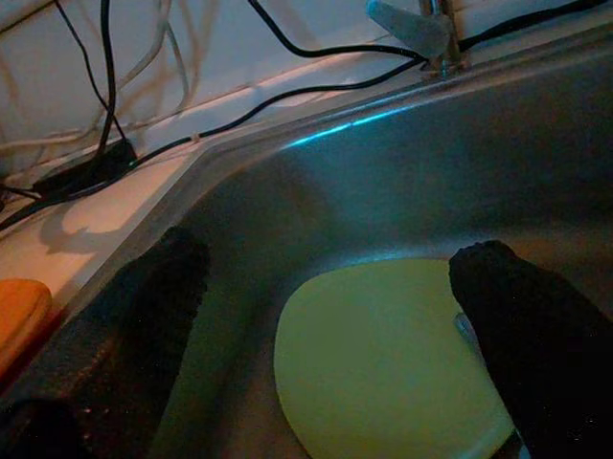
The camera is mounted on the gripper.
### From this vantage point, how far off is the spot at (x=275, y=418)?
~317 mm

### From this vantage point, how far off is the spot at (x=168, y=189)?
~387 mm

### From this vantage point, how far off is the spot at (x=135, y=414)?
~63 mm

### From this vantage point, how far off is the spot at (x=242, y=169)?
~367 mm

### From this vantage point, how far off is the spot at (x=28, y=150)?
~565 mm

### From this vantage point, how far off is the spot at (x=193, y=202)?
~341 mm

